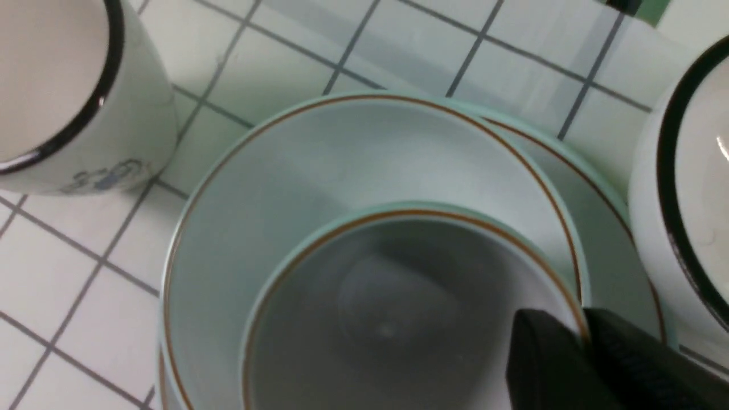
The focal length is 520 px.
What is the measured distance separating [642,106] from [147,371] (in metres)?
0.222

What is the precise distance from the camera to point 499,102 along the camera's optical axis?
0.696 feet

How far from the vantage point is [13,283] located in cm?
21.9

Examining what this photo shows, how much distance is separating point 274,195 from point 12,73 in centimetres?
11.1

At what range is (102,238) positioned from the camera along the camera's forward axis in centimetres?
21.8

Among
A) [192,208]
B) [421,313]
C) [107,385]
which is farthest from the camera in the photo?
[107,385]

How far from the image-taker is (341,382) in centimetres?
14.5

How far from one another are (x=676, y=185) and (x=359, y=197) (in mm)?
99

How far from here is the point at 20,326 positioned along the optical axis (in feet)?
0.703

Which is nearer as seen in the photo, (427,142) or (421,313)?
(421,313)

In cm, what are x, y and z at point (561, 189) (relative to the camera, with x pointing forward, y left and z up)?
(18.5, -6.6, 0.9)

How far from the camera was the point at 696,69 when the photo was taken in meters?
0.149

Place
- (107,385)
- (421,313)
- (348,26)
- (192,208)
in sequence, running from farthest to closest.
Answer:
(348,26), (107,385), (192,208), (421,313)

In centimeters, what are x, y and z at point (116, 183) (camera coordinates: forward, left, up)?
(19.7, 9.8, 1.2)

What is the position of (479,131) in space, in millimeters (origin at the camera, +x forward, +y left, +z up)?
(177, -36, 28)

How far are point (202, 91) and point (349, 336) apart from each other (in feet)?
0.455

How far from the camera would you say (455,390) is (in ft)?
0.491

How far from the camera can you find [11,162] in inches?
6.10

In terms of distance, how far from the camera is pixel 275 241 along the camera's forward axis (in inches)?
7.09

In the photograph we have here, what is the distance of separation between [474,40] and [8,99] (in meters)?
0.184

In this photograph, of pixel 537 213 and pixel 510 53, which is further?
pixel 510 53

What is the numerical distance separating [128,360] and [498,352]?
5.80 inches

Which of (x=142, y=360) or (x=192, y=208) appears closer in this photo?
(x=192, y=208)
